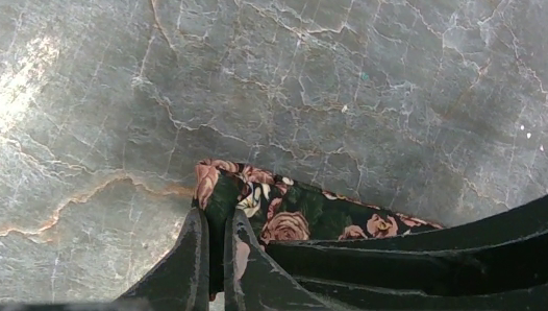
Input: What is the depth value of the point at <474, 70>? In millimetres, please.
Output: about 252 mm
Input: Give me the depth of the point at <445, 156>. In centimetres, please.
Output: about 25 cm
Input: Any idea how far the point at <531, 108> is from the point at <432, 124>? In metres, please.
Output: about 0.07 m
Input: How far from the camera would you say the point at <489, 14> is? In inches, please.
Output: about 10 in
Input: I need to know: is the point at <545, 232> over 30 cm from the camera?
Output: no
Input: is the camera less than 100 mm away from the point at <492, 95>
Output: no
